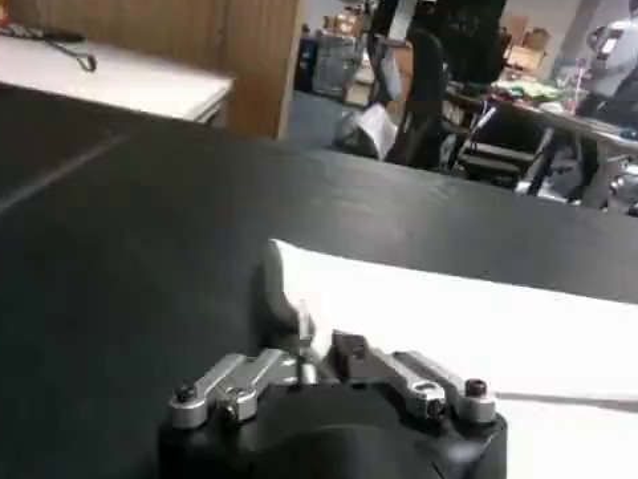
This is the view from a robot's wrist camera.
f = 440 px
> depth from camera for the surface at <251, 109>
~108.1 centimeters.
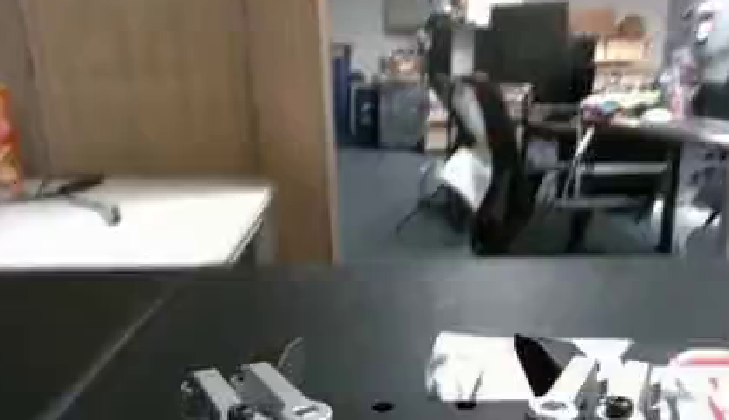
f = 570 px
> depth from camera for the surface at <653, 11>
~667.5 centimeters.
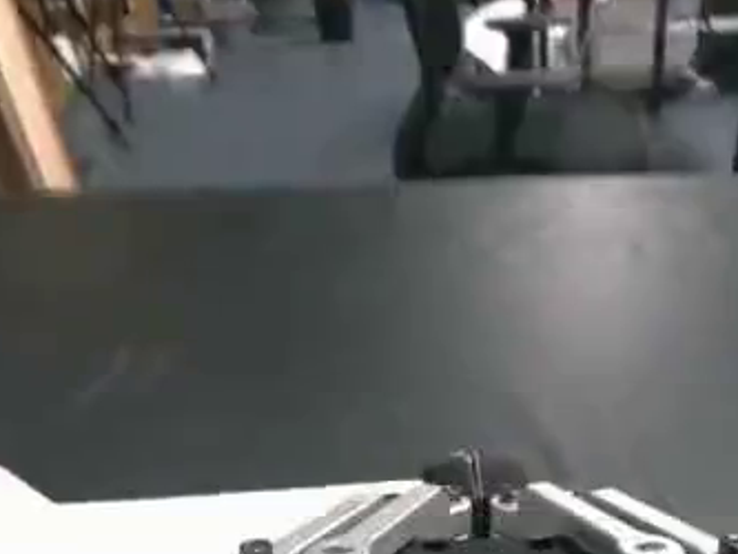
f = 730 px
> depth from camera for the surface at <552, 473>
~23.8 centimeters.
